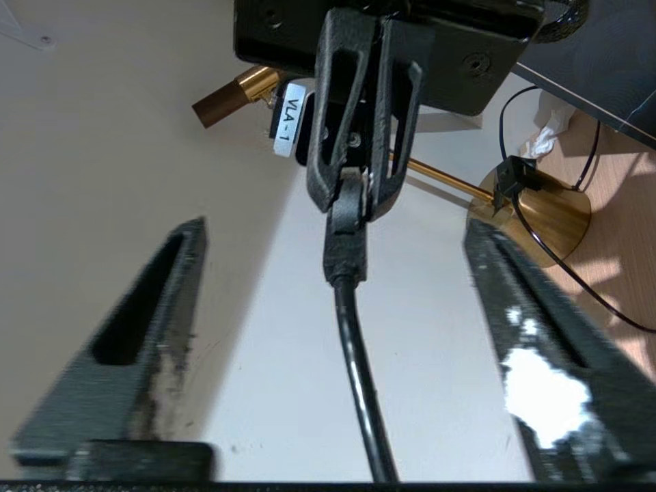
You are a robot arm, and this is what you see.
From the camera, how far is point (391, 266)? 58 cm
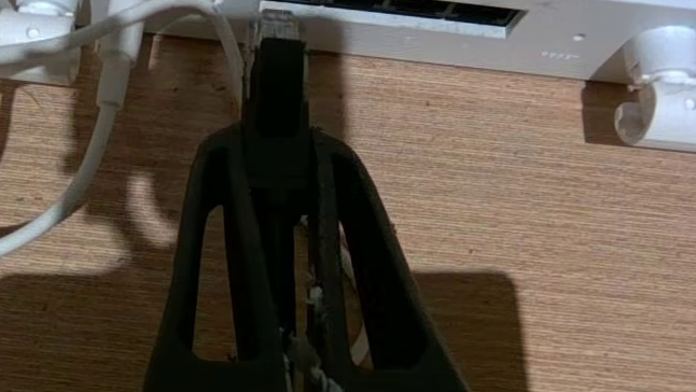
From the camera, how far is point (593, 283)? 16 cm
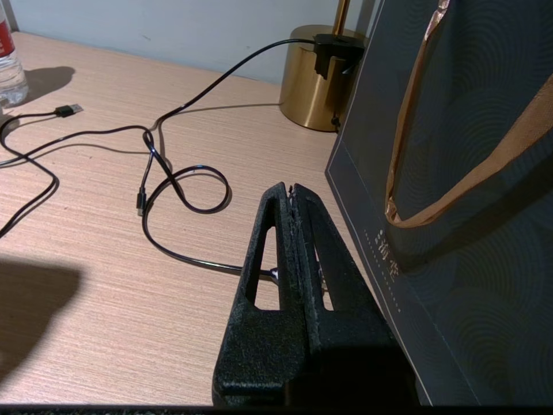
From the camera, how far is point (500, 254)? 22 cm
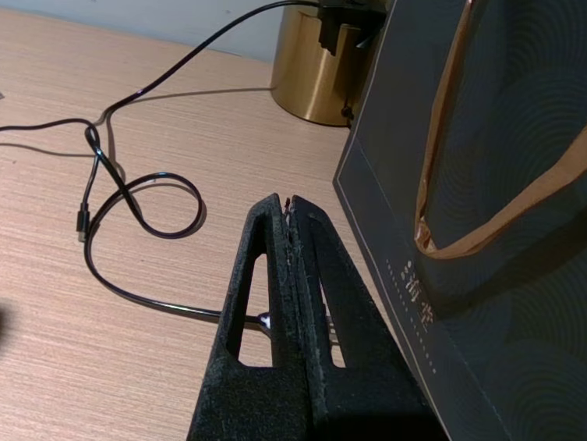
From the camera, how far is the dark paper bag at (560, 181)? 18 cm
